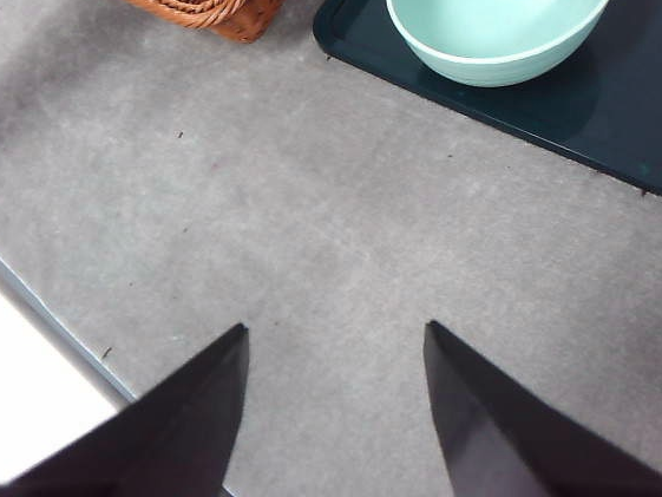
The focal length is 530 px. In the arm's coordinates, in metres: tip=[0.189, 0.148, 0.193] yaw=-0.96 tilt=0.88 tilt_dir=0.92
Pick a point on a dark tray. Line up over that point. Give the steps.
Dark tray: pixel (608, 108)
Going straight down, the gripper lands at: (451, 413)
Error right in the picture: about 0.102 m
Error up in the picture: about 0.156 m
Picture right, in the arm's axes = (cos(yaw), sin(yaw)) = (cos(-0.96), sin(-0.96)) = (0.574, -0.819)
Picture up, in the arm's axes = (-sin(yaw), cos(yaw)) = (0.819, 0.574)
Move = error right * picture right + error up * picture up = 0.102 * (0.574, -0.819) + 0.156 * (0.819, 0.574) = (0.186, 0.006) m
Target = tip + move = (0.189, 0.148) + (0.186, 0.006) = (0.375, 0.154) m
Length of the move = sqrt(0.186^2 + 0.006^2) = 0.186 m
Lined up already (within 0.02 m)? 0.186 >= 0.02, so no
